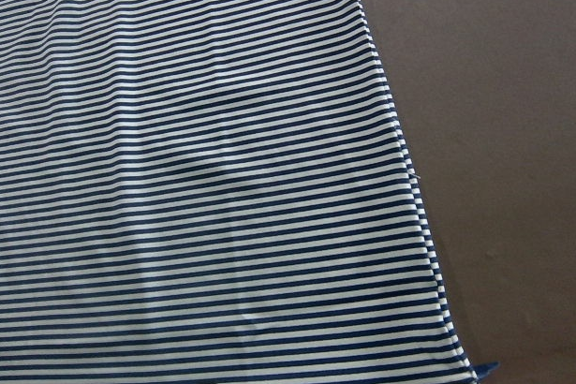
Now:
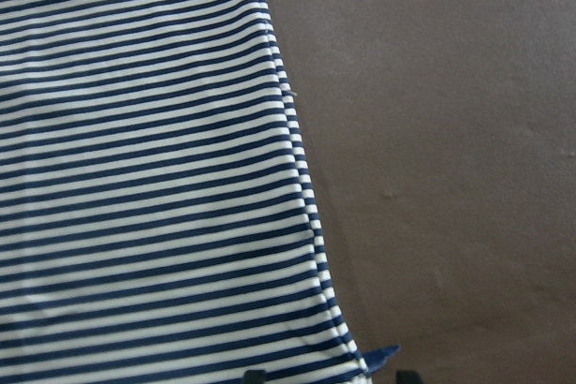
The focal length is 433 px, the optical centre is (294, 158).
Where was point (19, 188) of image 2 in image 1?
[228, 240]
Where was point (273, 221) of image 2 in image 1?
[406, 271]
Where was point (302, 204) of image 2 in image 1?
[428, 262]
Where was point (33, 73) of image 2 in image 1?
[227, 156]
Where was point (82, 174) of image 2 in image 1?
[270, 232]
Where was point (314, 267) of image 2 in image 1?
[438, 307]
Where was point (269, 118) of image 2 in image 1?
[400, 196]
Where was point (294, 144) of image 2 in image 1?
[420, 217]
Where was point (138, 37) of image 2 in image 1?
[298, 129]
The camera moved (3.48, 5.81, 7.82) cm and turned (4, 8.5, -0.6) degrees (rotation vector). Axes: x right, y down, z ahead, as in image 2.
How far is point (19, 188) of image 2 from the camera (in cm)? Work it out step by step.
Match in image 1: (228, 240)
Lens distortion: small
With the camera's turn undone = (228, 240) rotated by (-4, -8.5, 0.6) degrees = (157, 274)
Disparity in x = 157 − 19 = 138 px
Pixels from centre = 157 − 294 = -137 px
Depth = (focal length × move right − pixels from centre × move ahead) ÷ disparity = (433 × 3.48 − (-137) × 7.82) ÷ 138 = (1506.84 − (-1071.34)) ÷ 138 = 2578.18 ÷ 138 = 18.7 cm
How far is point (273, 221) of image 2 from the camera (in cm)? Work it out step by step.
Match in image 1: (406, 271)
Lens distortion: small
With the camera's turn undone = (406, 271) rotated by (-4, -8.5, 0.6) degrees = (340, 301)
Disparity in y = 301 − 221 = 80 px
Pixels from centre = 301 − 158 = 143 px
Depth = (focal length × move down − pixels from centre × move ahead) ÷ disparity = (433 × 5.81 − 143 × 7.82) ÷ 80 = (2515.73 − 1118.26) ÷ 80 = 1397.47 ÷ 80 = 17.5 cm
